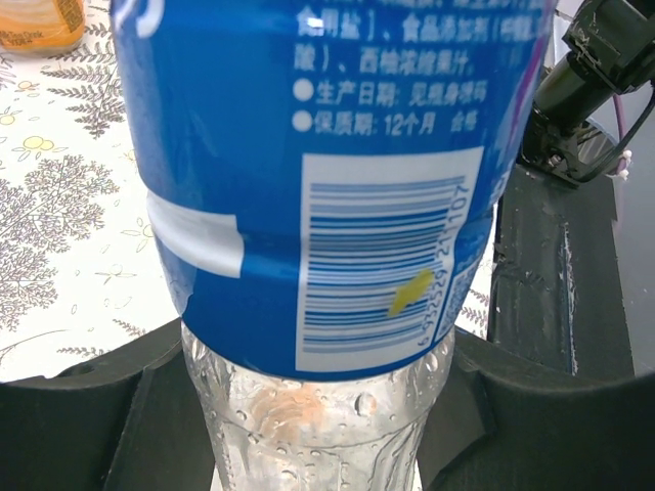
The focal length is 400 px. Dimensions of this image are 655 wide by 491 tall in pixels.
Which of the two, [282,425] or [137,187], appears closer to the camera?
[282,425]

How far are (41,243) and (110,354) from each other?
0.178 meters

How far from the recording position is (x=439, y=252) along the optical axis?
5.2cm

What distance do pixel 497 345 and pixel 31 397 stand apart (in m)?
0.286

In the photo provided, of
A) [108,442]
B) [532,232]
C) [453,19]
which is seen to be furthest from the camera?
[532,232]

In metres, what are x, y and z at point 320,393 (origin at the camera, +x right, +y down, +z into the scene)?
(0.000, 0.023, 0.063)

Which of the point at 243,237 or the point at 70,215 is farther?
the point at 70,215

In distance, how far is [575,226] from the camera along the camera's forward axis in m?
0.368

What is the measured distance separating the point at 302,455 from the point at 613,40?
16.68 inches

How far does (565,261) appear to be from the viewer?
1.118ft

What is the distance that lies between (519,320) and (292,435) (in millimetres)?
274

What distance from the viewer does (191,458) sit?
0.312 feet

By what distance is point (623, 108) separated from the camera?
1.604 ft

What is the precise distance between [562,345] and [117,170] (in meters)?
0.337

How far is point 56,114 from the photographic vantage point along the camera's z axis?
10.45 inches

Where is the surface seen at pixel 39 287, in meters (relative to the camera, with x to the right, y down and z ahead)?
(-0.148, 0.020, 0.209)

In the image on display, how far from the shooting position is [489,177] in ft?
0.167

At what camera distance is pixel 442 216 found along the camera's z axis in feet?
0.161

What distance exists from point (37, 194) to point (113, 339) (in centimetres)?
10.2

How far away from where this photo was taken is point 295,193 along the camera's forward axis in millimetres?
44

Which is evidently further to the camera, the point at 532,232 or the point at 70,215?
the point at 532,232

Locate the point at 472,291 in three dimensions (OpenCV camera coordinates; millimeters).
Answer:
(112, 31, 293)

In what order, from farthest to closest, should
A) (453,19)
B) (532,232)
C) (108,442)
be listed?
1. (532,232)
2. (108,442)
3. (453,19)
